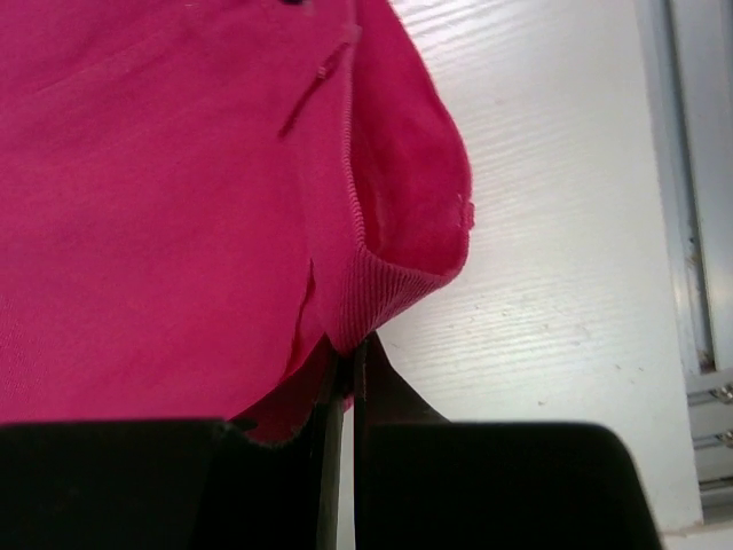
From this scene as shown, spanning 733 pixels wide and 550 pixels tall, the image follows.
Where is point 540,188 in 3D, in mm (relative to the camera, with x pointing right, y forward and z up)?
(84, 221, 44)

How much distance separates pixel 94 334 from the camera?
0.812 feet

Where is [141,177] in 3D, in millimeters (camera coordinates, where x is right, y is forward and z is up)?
(-115, 228, 51)

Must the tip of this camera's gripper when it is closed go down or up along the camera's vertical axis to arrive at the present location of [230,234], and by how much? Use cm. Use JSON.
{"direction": "up", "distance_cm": 4.1}

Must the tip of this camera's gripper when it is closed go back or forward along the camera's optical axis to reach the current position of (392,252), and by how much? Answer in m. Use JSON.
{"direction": "forward", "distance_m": 0.060}

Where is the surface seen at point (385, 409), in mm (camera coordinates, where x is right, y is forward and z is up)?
(3, 81, -23)

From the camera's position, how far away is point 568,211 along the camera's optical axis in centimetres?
22.3

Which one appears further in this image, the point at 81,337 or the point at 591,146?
the point at 81,337

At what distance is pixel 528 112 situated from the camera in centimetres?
21.3

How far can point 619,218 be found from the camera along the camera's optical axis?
222 mm

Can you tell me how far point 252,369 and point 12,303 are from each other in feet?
0.45

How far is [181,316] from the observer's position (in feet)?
0.79

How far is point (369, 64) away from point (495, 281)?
0.399 feet

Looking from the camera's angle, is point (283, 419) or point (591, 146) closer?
point (283, 419)

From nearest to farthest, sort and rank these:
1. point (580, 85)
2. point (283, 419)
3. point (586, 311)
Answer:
1. point (283, 419)
2. point (580, 85)
3. point (586, 311)

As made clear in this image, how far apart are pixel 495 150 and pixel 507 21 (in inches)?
2.24

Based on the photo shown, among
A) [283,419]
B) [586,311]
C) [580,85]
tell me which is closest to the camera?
[283,419]

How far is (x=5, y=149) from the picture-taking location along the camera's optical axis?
0.23 metres

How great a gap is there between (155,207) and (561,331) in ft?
0.72

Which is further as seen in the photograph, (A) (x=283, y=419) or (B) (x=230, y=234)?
(B) (x=230, y=234)

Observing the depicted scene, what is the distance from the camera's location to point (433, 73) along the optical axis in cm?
21.2

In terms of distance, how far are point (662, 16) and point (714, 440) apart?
0.23m

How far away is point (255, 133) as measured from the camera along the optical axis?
0.22 m

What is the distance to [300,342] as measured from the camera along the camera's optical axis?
0.23 meters

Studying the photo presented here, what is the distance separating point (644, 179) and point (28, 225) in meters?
0.31

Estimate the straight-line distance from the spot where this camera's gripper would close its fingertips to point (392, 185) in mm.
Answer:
90

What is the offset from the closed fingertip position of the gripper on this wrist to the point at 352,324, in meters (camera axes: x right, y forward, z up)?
(0.000, -0.020, 0.006)
